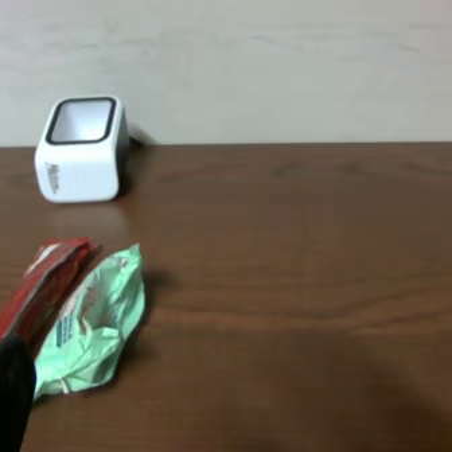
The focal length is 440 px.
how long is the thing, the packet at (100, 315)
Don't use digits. eleven centimetres
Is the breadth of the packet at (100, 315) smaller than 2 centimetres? no
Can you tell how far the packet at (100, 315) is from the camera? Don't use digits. twenty-nine centimetres
